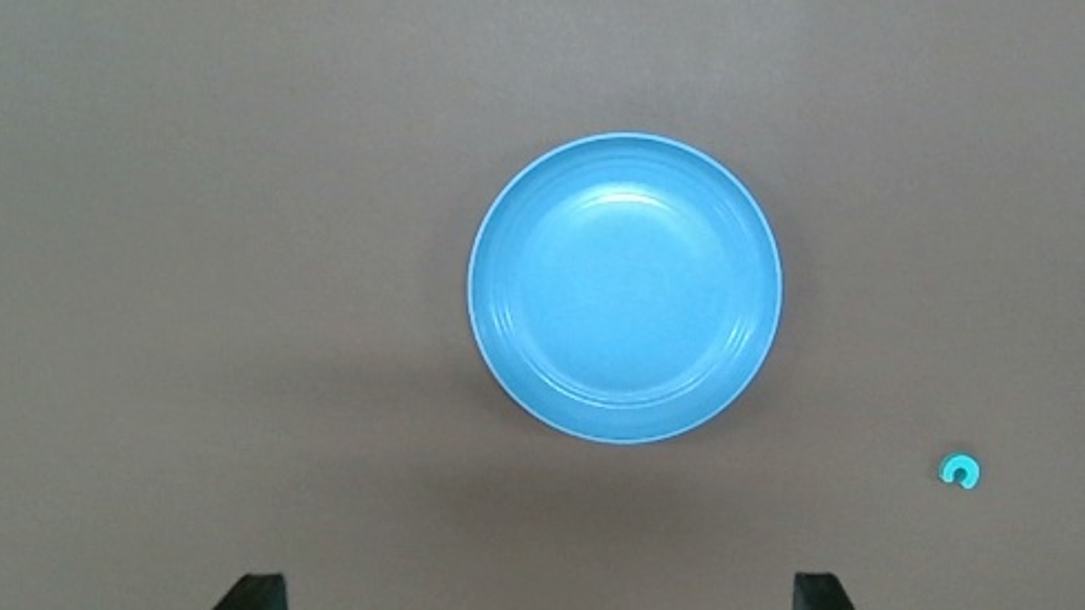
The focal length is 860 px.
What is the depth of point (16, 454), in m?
0.574
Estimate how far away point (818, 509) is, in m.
0.583
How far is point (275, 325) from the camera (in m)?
0.566
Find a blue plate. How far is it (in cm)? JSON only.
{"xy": [628, 288], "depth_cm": 56.0}
